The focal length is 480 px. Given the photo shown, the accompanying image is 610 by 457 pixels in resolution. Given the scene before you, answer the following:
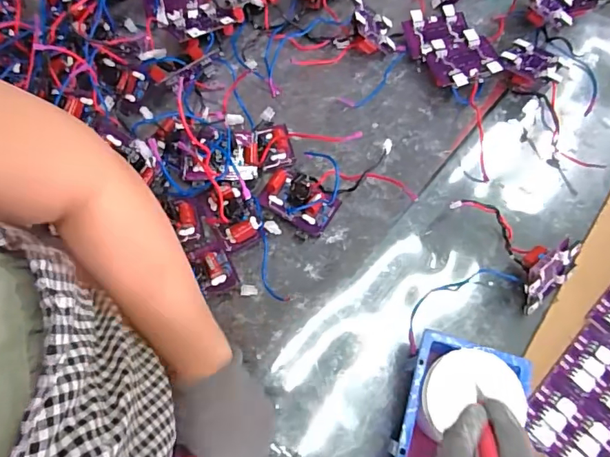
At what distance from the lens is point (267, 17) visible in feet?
2.387

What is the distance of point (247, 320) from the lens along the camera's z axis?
59.6cm

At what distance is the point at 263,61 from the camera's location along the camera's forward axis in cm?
70.7

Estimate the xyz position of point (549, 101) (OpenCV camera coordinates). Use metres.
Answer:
(0.348, -0.182, 0.678)

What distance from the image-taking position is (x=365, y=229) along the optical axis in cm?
63.2

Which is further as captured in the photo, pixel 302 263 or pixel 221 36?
pixel 221 36

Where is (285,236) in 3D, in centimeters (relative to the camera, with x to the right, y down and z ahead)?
(-2.7, 1.0, 63.4)

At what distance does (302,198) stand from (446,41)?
329mm

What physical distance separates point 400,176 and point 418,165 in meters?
0.028

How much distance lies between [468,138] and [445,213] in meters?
0.120

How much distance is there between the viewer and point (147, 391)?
1.254 ft

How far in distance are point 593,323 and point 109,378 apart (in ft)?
1.769

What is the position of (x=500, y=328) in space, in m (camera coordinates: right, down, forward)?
(0.238, 0.121, 0.593)

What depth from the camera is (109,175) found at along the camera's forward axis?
0.370m

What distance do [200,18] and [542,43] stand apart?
52.3 cm

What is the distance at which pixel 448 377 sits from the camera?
478 mm

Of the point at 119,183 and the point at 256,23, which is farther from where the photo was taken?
the point at 256,23

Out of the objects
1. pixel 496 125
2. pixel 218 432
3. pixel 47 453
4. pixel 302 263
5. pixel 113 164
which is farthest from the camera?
pixel 496 125

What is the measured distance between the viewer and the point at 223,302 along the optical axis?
23.67 inches

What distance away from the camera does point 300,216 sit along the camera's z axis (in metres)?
0.617

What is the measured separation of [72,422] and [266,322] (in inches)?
13.50

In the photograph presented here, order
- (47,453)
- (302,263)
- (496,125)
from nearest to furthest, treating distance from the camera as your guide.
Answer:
(47,453)
(302,263)
(496,125)
